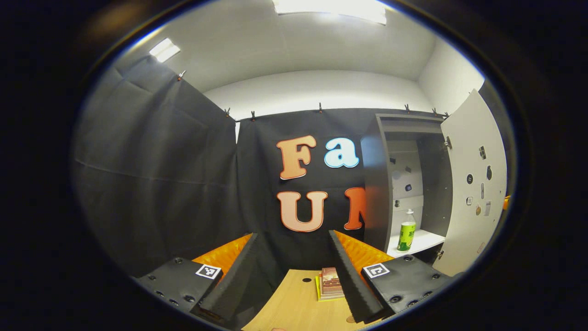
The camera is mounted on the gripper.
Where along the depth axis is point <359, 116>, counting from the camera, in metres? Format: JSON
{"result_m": 1.004}
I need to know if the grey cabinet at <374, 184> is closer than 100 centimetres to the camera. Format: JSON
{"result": true}
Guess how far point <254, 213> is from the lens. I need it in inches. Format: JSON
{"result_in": 39.5}
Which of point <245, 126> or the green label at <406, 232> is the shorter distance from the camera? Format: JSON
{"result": "green label at <406, 232>"}
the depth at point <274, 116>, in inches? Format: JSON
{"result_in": 46.6}
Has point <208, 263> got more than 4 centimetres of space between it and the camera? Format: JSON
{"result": true}
